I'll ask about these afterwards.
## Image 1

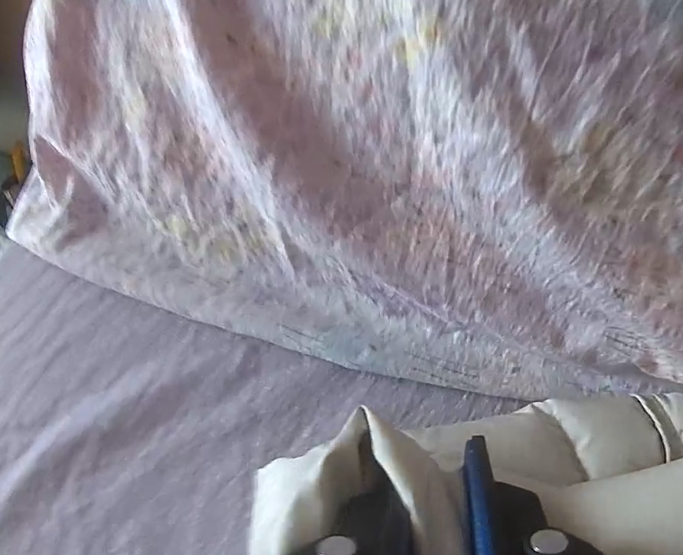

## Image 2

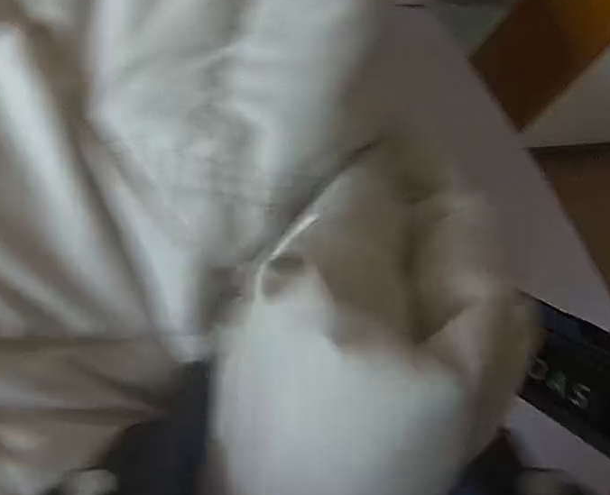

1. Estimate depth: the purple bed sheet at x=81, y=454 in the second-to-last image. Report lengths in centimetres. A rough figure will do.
20 cm
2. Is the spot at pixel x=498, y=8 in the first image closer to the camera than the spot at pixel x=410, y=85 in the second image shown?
Yes
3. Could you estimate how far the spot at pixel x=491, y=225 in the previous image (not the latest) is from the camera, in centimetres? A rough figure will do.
16 cm
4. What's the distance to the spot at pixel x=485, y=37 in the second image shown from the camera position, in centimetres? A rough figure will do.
158 cm
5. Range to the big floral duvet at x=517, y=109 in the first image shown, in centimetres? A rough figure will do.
13 cm
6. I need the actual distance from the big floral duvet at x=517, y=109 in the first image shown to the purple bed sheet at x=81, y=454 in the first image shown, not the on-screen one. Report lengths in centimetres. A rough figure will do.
23 cm
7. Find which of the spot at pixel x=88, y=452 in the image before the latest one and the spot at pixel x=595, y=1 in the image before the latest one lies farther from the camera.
The spot at pixel x=88, y=452 in the image before the latest one
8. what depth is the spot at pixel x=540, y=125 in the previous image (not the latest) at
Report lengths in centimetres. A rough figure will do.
13 cm
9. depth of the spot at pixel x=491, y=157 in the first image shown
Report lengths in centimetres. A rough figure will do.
14 cm
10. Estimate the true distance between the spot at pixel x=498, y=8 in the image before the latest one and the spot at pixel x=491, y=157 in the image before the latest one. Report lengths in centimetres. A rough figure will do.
5 cm
